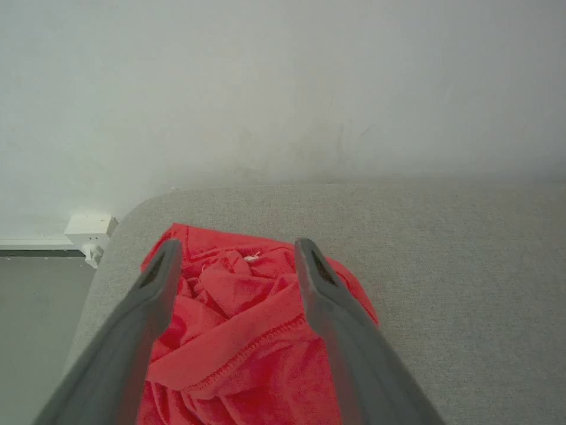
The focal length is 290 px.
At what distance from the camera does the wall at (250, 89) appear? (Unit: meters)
approx. 0.368m
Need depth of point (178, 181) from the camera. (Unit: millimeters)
approx. 510mm
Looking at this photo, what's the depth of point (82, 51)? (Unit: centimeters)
approx. 32.2cm
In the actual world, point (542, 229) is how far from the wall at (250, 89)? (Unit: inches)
approx. 14.8in
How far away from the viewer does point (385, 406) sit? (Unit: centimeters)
approx. 5.3cm
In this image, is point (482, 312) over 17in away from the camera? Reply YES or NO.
NO
